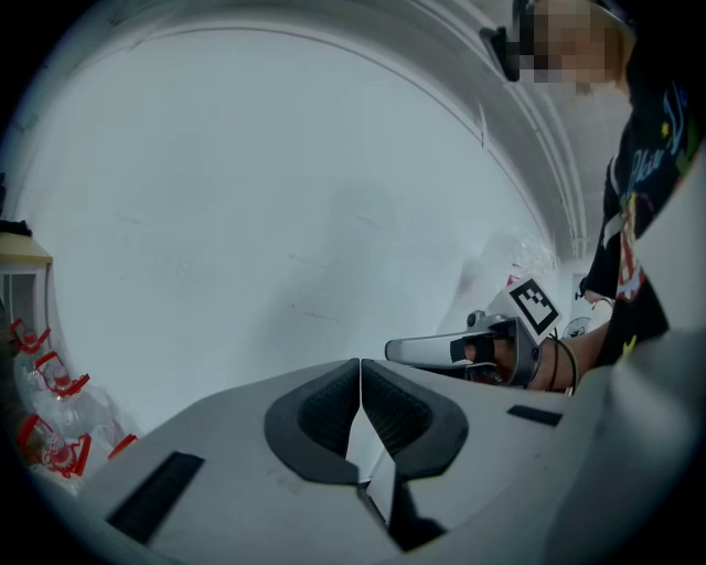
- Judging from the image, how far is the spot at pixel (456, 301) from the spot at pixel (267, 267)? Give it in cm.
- About 65.7 cm, straight-line.
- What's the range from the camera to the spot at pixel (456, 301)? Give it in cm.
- It's 59.0 cm away.
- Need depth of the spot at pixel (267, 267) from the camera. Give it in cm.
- Roughly 38.5 cm from the viewpoint.
